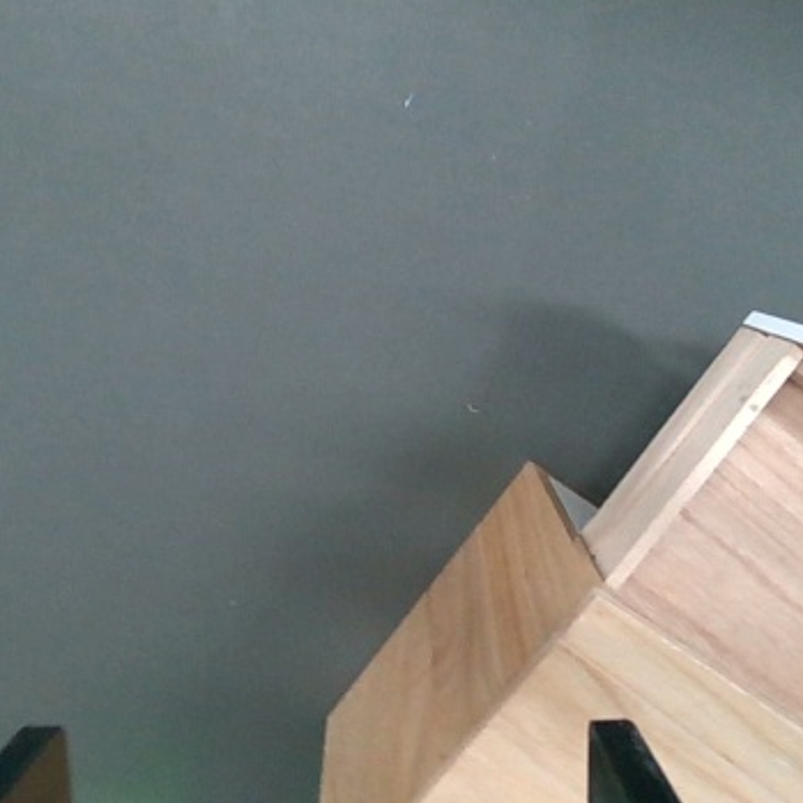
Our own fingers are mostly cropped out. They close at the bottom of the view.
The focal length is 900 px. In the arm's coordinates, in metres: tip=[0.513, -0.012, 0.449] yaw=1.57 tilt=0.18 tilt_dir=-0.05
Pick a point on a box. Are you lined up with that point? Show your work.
Box: at (452, 712)
Where the gripper would land: (379, 357)
Gap right in the picture: about 0.040 m
Gap up in the picture: about -0.172 m
Picture right, in the arm's axes = (cos(yaw), sin(yaw)) = (cos(1.57), sin(1.57)) = (0.001, 1.000)
Picture up, in the arm's axes = (-sin(yaw), cos(yaw)) = (-1.000, 0.001)
Move = gap right * picture right + gap up * picture up = 0.040 * (0.001, 1.000) + (-0.172) * (-1.000, 0.001) = (0.172, 0.040) m
Target = tip + move = (0.513, -0.012) + (0.172, 0.040) = (0.685, 0.028) m
Distance to move = sqrt(0.172^2 + 0.040^2) = 0.177 m
Lined up (within 0.02 m)? 0.177 >= 0.02, so no
